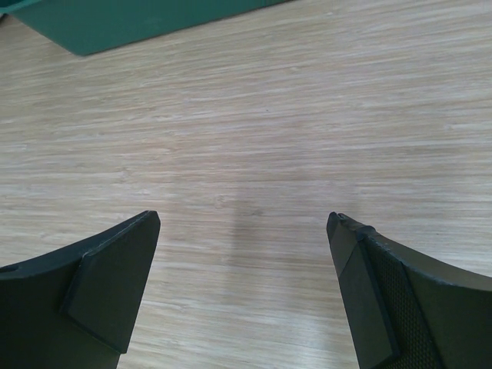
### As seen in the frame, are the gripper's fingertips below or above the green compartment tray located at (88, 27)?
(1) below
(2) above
1

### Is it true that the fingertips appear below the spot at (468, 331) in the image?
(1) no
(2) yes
1

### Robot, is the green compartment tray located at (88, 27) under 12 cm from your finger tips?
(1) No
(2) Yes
1

